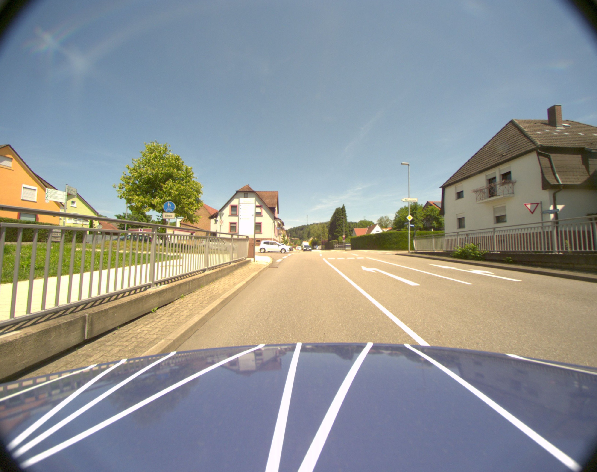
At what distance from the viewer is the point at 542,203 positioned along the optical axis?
526 inches

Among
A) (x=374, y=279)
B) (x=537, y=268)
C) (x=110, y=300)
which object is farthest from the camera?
(x=537, y=268)

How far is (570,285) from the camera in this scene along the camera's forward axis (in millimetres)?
6500

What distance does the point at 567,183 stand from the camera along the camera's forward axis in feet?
42.4

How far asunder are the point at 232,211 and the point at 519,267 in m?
32.6

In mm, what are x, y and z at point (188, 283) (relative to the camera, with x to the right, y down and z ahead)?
(-2970, 1202, 5619)

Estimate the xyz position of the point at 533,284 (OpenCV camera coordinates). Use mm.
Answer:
(7450, 1470, 6677)

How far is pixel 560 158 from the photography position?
1349 cm

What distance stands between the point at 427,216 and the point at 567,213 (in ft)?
73.7

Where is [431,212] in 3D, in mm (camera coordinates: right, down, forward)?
(20585, -4089, 32699)

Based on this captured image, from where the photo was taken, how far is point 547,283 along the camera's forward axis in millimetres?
6827

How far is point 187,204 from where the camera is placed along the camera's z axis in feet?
49.8

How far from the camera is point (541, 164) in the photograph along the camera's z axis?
13.3 metres

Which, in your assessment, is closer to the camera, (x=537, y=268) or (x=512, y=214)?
(x=537, y=268)

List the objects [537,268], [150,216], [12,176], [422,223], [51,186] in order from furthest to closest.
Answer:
[150,216], [422,223], [51,186], [12,176], [537,268]

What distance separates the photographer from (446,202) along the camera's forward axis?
21685 millimetres

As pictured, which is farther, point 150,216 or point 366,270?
point 150,216

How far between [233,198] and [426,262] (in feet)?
95.1

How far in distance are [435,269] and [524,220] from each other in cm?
1007

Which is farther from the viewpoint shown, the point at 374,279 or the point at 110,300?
the point at 374,279

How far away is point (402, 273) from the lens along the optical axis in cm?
919

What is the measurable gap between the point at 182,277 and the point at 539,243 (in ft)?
66.8

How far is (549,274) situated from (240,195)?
3332 cm
